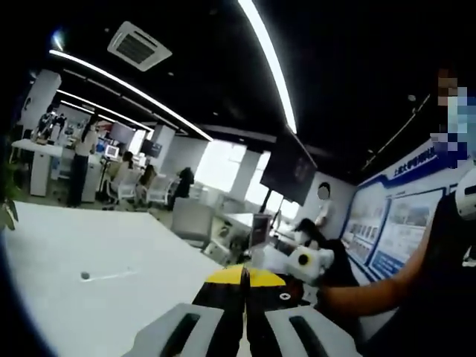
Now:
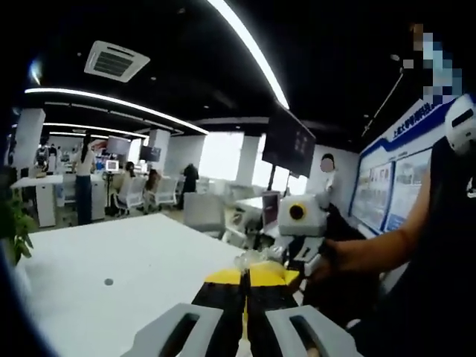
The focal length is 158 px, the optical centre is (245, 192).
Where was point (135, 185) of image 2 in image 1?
[130, 177]
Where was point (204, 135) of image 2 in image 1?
[208, 141]
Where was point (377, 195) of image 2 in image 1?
[367, 230]
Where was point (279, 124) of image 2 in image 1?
[283, 148]
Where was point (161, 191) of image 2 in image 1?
[154, 189]
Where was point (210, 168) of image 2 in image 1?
[206, 175]
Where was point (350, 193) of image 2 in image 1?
[341, 225]
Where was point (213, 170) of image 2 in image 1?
[208, 178]
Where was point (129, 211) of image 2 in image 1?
[119, 202]
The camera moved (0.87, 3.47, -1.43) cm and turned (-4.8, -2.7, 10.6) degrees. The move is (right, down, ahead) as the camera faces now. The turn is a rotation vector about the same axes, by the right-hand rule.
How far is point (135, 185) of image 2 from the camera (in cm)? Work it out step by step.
Match in image 1: (130, 177)
Lens distortion: too large to triangulate
Depth ≈ 211.2 cm
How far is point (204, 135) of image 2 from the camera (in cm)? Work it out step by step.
Match in image 1: (208, 141)
Lens distortion: small
With the camera's turn undone = (208, 141) rotated by (4.8, 2.7, -10.6) degrees = (205, 134)
Shift in x = 205 - 204 = 1 px, too small to triangulate
Depth ≈ 526.5 cm
